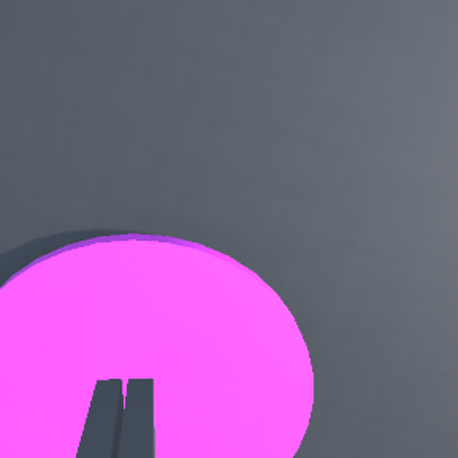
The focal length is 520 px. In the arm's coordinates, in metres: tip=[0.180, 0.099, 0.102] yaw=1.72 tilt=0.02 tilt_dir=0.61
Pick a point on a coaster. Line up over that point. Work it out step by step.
Coaster: at (137, 328)
Where the gripper would land: (135, 341)
Gap right in the image ~ 0.002 m
Gap up in the image ~ 0.004 m
Image right, in the arm's axes = (cos(yaw), sin(yaw)) = (cos(1.72), sin(1.72)) = (-0.149, 0.989)
Image up, in the arm's axes = (-sin(yaw), cos(yaw)) = (-0.989, -0.149)
Move = gap right * image right + gap up * image up = 0.002 * (-0.149, 0.989) + 0.004 * (-0.989, -0.149) = (-0.004, 0.001) m
Target = tip + move = (0.180, 0.099) + (-0.004, 0.001) = (0.176, 0.100) m
Distance to move = sqrt((-0.004)**2 + 0.001**2) = 0.004 m
Already lined up (within 0.02 m)? 0.004 < 0.02, so yes
